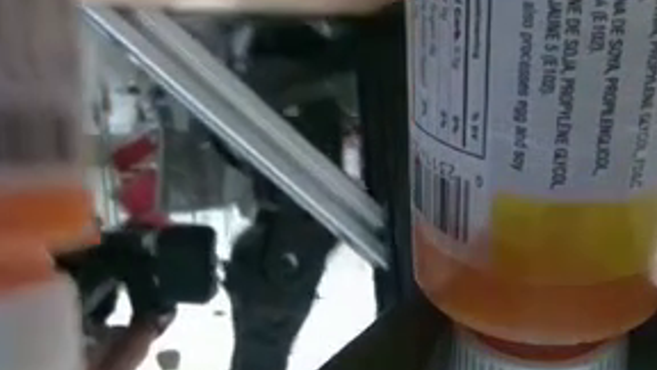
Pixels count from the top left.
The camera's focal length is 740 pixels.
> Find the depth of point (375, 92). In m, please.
0.308 m
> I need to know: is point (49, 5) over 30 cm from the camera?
nope
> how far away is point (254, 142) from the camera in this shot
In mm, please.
315 mm
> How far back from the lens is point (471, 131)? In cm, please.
7.9 cm
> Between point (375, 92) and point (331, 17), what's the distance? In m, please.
0.034 m
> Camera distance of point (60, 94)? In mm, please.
112 mm
